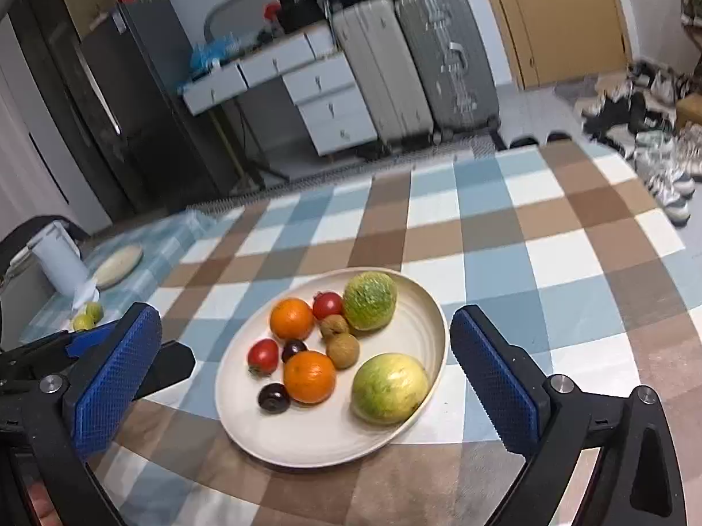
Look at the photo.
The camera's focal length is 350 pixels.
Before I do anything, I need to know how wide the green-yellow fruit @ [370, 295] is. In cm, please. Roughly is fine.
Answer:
4
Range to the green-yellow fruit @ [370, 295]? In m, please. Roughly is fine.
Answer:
0.27
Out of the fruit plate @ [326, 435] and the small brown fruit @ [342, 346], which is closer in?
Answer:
fruit plate
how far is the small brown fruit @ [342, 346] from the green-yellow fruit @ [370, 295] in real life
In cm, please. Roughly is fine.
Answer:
5
